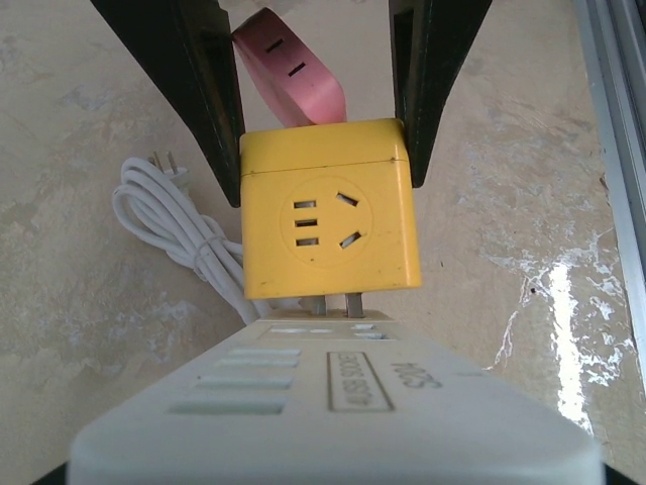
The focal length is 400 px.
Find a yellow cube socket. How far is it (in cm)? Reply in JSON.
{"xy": [328, 216], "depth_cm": 13.0}
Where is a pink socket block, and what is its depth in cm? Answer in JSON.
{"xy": [297, 86], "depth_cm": 13.6}
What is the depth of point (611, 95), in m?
0.31
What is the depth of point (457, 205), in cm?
27.1
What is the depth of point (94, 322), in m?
0.26
